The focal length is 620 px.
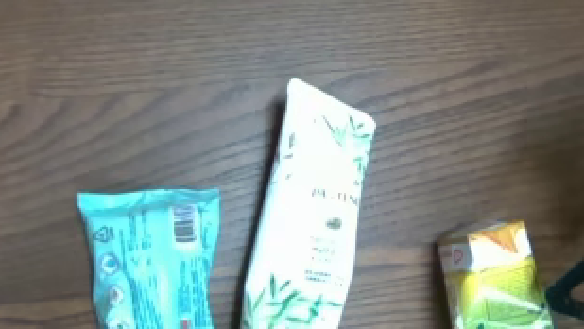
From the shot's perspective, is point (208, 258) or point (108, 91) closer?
point (208, 258)

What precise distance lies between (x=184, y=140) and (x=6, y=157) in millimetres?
110

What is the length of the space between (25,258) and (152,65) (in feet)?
0.474

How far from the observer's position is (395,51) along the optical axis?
17.19 inches

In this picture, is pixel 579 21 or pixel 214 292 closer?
pixel 214 292

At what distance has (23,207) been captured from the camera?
37.6 centimetres

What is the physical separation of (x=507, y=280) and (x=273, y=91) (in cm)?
19.0

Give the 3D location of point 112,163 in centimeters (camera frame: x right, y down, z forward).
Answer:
(-11.4, -0.1, 39.0)

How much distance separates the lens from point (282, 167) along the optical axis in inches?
14.78

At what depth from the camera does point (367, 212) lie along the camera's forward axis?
414 millimetres

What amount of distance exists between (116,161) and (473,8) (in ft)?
0.915

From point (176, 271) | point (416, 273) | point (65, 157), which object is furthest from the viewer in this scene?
point (416, 273)

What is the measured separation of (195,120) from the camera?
0.404m

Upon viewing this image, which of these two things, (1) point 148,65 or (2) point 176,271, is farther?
(1) point 148,65

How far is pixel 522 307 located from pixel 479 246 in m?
0.043

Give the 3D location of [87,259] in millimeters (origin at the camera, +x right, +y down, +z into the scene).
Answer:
(-126, 59, 378)

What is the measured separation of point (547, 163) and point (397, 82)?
12.4 cm

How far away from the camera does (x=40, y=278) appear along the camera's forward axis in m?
0.372

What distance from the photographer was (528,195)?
0.436 metres

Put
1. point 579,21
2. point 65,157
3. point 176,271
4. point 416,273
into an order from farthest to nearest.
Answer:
point 579,21 → point 416,273 → point 65,157 → point 176,271

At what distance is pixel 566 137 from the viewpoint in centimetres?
44.9

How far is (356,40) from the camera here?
43.3cm

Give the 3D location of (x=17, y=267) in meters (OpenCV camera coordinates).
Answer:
(-0.166, 0.062, 0.370)
